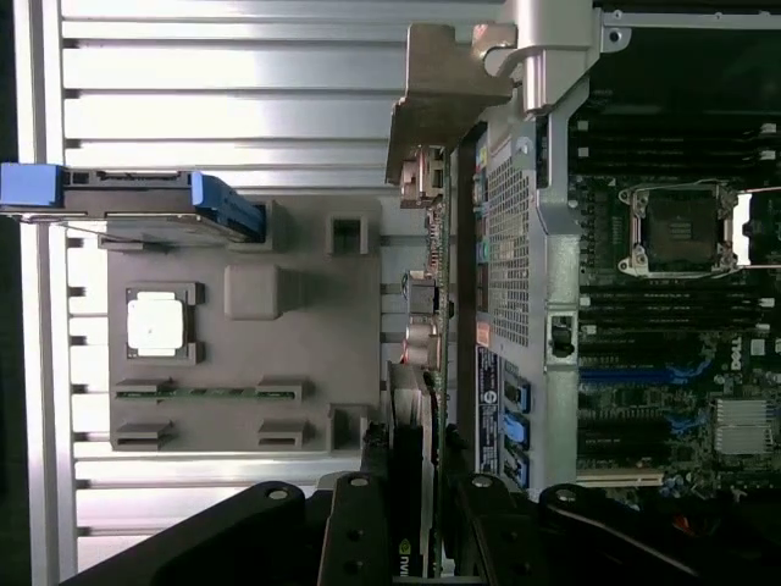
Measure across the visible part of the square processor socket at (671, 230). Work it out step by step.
Actual span: about 7.9 cm
Opposite edges: (631, 230), (730, 230)
Span in pixels = 730 - 631 = 99 px
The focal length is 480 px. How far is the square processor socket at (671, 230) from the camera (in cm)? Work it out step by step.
Depth = focal length * actual span / span in pixels = 480 * 7.9 / 99 = 38.3 cm
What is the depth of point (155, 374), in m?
0.38
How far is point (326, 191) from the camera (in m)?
0.40
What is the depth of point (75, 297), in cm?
39.0
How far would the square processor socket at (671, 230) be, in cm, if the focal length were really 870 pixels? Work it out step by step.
Depth = focal length * actual span / span in pixels = 870 * 7.9 / 99 = 69.4 cm
